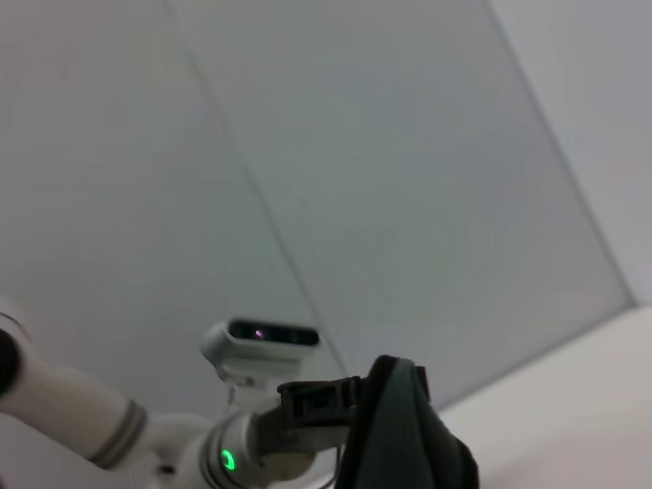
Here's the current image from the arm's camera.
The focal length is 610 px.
Prompt: How far is point [53, 24] from where the picture was taken? Tell me briefly.
Response: From the viewpoint of this photo, point [53, 24] is 74.8 centimeters away.

Prompt: Need depth of point [394, 258] from the camera. Tell me briefly.
Response: Relative to the camera, point [394, 258] sits at a depth of 82.6 centimeters.

Prompt: What's the distance to point [84, 320] from the camera position? Tell me briefly.
Response: The depth of point [84, 320] is 75.9 centimeters.

Prompt: Distance from point [398, 202] to point [102, 167]? Tell me briefly.
Response: Measured point to point, point [102, 167] and point [398, 202] are 37.8 centimeters apart.

